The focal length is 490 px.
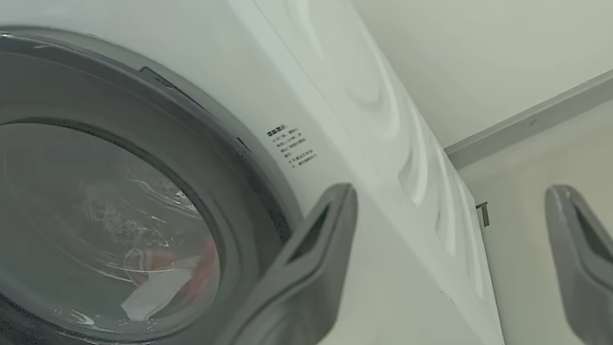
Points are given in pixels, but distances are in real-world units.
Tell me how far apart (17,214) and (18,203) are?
1.7cm

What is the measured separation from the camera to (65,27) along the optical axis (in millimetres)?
469

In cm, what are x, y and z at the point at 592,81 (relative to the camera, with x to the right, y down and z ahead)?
(59.6, -20.1, 92.2)

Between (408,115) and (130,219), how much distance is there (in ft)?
1.503

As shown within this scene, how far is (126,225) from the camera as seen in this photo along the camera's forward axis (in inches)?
25.99

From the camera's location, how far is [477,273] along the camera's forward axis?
718 mm

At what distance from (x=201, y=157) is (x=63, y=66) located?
0.126 metres

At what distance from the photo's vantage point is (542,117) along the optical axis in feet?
3.586

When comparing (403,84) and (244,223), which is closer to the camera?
(244,223)

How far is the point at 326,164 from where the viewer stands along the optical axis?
0.486 metres

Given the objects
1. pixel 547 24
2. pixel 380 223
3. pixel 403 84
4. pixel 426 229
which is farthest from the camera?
pixel 403 84

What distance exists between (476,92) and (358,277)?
23.95 inches

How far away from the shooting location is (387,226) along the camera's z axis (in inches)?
20.13

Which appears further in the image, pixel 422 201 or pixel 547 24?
pixel 547 24

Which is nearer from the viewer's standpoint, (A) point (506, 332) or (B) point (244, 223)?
(B) point (244, 223)

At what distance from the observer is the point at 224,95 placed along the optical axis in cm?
47.1

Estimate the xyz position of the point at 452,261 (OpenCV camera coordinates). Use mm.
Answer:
(191, 117, 625)

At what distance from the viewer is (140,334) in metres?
0.659

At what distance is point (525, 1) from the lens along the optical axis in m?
0.873

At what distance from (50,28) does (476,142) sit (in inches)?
32.56

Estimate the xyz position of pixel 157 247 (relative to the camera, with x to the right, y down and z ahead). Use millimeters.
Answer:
(-183, 94, 675)

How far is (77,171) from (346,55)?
34.6 cm

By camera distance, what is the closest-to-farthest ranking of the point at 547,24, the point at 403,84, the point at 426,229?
1. the point at 426,229
2. the point at 547,24
3. the point at 403,84
